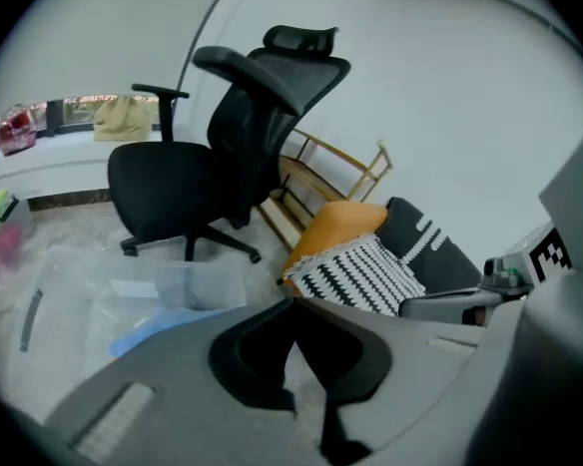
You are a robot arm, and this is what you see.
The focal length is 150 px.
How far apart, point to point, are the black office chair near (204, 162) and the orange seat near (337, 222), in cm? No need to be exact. I'd say 51 centimeters.
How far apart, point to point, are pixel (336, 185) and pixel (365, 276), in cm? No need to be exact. I'd say 79 centimeters.
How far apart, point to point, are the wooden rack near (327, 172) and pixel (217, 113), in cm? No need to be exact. I'd say 86 centimeters.
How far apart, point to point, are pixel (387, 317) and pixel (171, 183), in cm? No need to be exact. I'd say 47 centimeters.
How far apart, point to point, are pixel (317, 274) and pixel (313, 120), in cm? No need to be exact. I'd say 110 centimeters.
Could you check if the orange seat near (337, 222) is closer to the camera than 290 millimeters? No.
